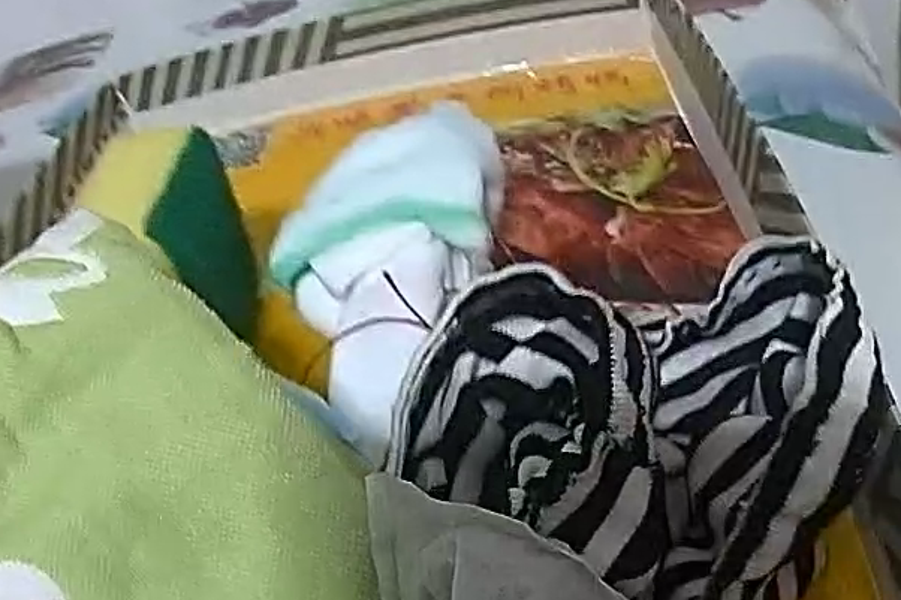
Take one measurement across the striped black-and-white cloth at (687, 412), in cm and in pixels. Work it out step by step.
Real size ≈ 7.0 cm
Opposite edges: (485, 279), (840, 512)
Size in the image = √((840 - 485)² + (512 - 279)²) = 425 px
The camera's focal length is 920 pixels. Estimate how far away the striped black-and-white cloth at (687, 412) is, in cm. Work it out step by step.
Distance from the camera = focal length × real size / size in the image = 920 × 7.0 / 425 = 15.2 cm
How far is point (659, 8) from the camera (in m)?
0.32
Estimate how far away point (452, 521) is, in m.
0.13
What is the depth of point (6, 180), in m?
0.38
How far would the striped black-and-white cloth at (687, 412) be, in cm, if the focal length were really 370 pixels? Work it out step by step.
Distance from the camera = focal length × real size / size in the image = 370 × 7.0 / 425 = 6.1 cm
